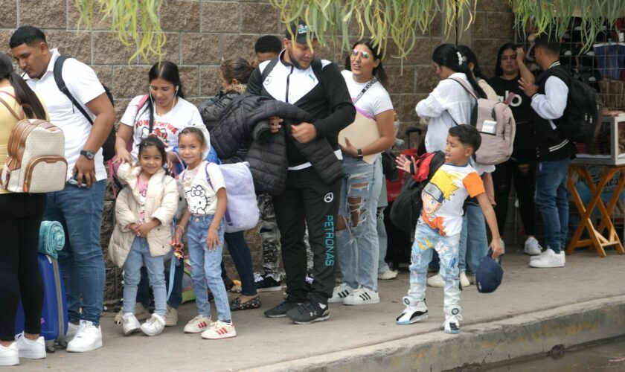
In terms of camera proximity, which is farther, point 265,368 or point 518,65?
point 518,65

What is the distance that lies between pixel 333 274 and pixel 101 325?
63.0 inches

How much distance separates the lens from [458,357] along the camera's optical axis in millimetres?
6523

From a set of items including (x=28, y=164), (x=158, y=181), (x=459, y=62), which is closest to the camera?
(x=28, y=164)

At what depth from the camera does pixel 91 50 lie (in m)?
7.53

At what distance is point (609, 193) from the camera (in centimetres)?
1020

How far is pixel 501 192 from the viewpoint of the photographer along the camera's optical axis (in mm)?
9492

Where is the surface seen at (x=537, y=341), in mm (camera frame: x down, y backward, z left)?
(1057, -7039, -1526)

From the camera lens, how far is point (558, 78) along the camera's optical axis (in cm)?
894

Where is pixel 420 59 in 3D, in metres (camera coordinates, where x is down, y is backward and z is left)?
(-1.15, -9.45, -0.98)

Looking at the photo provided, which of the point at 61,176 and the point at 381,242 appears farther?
the point at 381,242

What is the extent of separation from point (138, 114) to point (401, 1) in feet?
7.60

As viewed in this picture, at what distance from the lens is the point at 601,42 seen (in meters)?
10.2

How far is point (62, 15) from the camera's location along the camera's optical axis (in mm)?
7355

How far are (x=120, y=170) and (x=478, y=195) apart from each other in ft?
7.40

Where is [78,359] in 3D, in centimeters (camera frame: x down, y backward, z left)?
(100, -598, 135)

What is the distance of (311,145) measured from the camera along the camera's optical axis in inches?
264

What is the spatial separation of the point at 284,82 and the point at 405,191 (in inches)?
44.1

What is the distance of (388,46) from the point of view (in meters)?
9.16

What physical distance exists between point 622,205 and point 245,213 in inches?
198

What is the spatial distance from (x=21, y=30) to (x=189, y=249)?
1709 mm

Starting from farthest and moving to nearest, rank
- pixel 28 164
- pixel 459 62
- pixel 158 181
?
1. pixel 459 62
2. pixel 158 181
3. pixel 28 164

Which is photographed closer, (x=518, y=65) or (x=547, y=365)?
(x=547, y=365)
